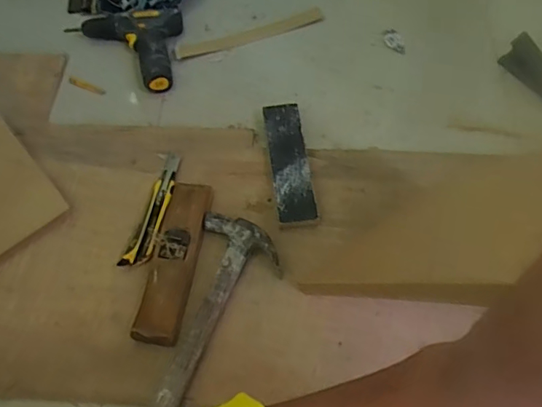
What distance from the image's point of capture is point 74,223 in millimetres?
754

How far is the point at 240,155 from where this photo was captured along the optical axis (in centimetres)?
82.9

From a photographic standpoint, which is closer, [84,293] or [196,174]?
[84,293]

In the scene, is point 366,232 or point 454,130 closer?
point 366,232

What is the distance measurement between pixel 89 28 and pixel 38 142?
305mm

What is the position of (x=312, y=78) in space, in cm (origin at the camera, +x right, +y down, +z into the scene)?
(7.4, -22.0, 90.8)

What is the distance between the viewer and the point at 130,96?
0.913 meters

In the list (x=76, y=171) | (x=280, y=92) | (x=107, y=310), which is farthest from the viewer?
(x=280, y=92)

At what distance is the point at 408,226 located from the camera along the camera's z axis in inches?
29.11

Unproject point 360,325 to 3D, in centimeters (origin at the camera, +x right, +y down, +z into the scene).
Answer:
(11.7, 16.0, 68.2)

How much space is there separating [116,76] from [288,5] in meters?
0.384

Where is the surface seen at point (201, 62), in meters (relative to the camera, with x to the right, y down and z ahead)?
(-0.127, -0.257, 0.941)

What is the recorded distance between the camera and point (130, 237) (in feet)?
2.441

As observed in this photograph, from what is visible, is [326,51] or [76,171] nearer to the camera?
[76,171]

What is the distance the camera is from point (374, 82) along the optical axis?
905 millimetres

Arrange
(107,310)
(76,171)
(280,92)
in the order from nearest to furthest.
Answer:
(107,310)
(76,171)
(280,92)

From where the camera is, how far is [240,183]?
80.1 centimetres

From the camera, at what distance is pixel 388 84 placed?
902 millimetres

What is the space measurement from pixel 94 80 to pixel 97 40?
0.113 meters

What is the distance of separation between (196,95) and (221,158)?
0.155 metres

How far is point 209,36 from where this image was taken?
101.0 cm

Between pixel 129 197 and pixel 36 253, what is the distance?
147 mm

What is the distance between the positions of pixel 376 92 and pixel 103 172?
1.560ft
